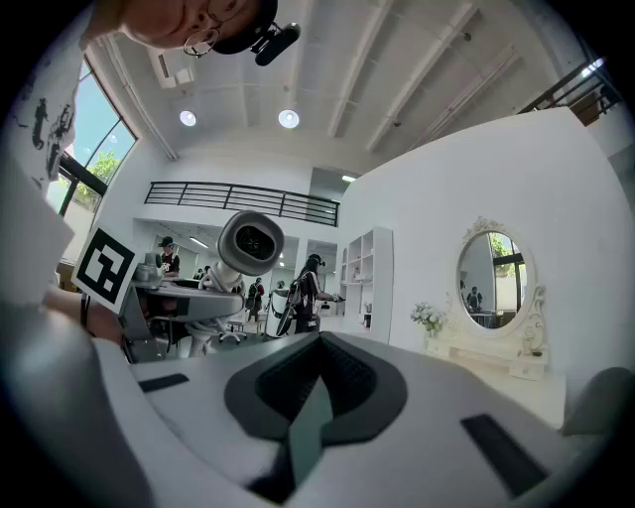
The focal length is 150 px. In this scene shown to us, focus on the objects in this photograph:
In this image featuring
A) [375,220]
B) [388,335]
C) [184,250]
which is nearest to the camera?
[388,335]

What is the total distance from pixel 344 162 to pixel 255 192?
3095mm

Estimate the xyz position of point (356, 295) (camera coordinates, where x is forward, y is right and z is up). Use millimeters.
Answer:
(2200, 569, -606)

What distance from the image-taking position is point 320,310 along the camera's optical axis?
2703 mm

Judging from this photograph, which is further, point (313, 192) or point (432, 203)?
point (313, 192)

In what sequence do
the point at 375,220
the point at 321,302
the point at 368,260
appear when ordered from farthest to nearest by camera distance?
1. the point at 321,302
2. the point at 375,220
3. the point at 368,260

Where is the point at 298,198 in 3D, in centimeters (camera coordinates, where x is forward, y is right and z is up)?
(404.4, -59.2, 158.7)

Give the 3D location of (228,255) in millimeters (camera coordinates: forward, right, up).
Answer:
(139, -92, 0)

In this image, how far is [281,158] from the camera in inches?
167.33

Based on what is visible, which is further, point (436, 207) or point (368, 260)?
point (368, 260)

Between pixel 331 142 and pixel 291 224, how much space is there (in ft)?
11.146

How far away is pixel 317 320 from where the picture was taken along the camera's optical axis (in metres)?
2.016

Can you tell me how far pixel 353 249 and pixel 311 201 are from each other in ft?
8.107

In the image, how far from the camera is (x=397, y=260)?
1.531 m

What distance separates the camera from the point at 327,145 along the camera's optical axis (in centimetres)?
443.5

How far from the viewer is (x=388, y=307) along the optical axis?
149.6 cm

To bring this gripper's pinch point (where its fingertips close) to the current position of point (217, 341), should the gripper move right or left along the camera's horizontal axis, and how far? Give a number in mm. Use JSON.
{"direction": "left", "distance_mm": 1781}

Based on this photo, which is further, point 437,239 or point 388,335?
point 388,335

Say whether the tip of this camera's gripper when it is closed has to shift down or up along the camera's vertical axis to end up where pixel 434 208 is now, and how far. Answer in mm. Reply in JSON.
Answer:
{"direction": "up", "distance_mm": 457}

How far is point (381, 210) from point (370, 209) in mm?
366

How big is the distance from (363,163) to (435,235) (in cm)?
480.9

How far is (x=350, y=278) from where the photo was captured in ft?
7.176

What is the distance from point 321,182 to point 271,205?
6.519ft

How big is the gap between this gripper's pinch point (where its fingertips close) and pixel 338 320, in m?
2.008

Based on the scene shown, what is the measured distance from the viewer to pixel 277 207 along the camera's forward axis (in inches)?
150.88

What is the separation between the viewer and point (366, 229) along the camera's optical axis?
2.377m

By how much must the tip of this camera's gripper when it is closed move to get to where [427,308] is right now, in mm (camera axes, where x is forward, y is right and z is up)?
(836, 809, -340)
